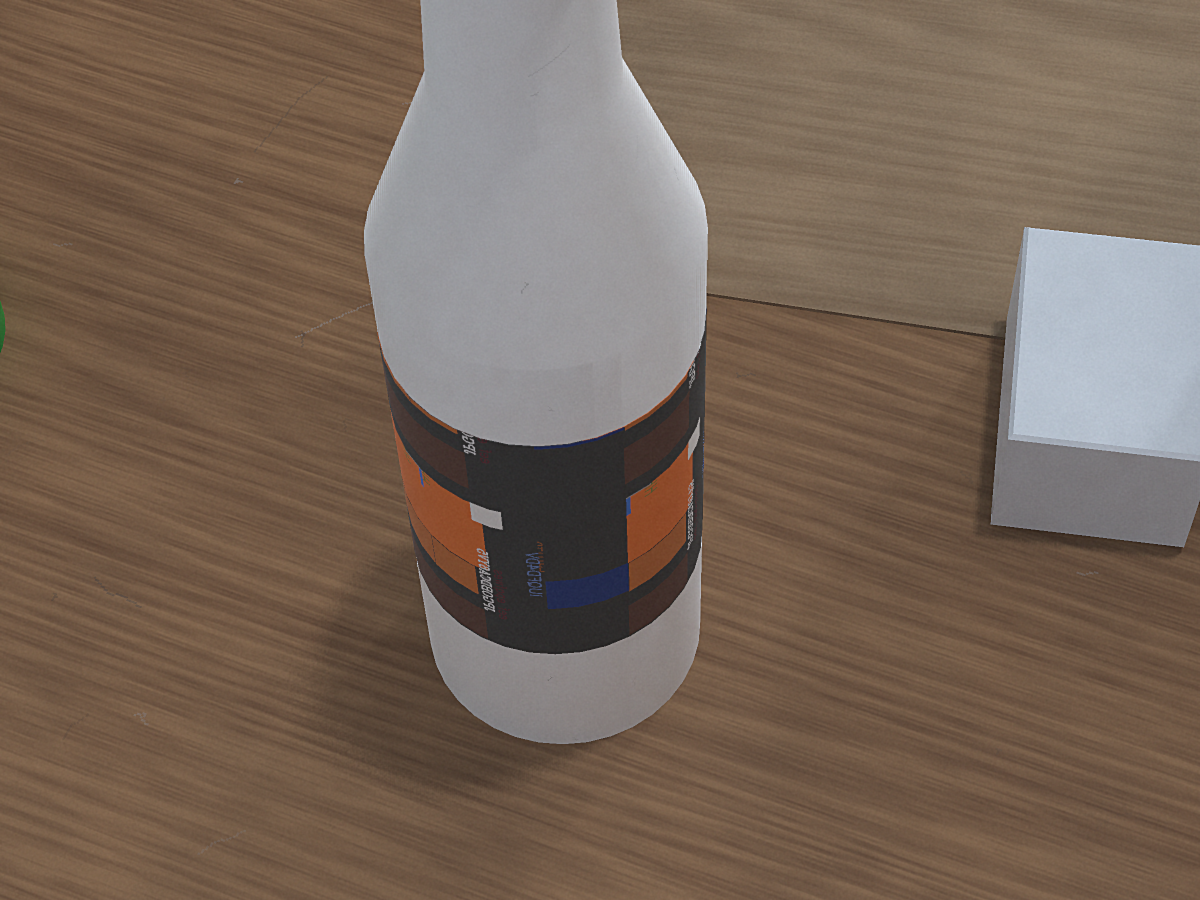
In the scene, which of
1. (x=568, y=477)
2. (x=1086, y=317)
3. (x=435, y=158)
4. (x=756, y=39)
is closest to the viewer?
(x=435, y=158)

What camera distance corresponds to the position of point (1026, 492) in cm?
53.2

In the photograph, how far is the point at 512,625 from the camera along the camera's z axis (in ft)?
1.570

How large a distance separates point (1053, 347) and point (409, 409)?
0.164m

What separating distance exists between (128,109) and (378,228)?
0.234 metres

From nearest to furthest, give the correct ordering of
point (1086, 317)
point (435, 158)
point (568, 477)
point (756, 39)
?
1. point (435, 158)
2. point (568, 477)
3. point (1086, 317)
4. point (756, 39)

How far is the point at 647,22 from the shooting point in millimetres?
634

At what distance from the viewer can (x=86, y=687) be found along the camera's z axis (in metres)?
0.529

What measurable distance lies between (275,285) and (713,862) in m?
0.185

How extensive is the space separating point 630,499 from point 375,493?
0.407 ft

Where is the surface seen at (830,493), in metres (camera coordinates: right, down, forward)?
(0.053, 0.010, 0.553)

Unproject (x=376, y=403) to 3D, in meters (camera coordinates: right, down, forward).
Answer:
(-0.053, -0.011, 0.570)

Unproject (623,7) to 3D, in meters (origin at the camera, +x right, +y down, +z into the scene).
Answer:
(0.006, -0.117, 0.637)

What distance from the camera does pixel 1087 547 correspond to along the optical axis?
543 millimetres

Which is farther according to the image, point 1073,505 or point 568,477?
point 1073,505

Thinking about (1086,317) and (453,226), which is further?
(1086,317)

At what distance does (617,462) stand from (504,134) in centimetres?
7.9

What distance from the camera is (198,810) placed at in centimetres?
51.2

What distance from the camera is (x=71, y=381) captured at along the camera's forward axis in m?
0.576

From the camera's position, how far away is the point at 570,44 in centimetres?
36.4

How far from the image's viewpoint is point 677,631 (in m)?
0.504

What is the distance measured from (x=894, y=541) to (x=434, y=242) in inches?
7.26

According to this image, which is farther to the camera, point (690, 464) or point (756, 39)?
point (756, 39)
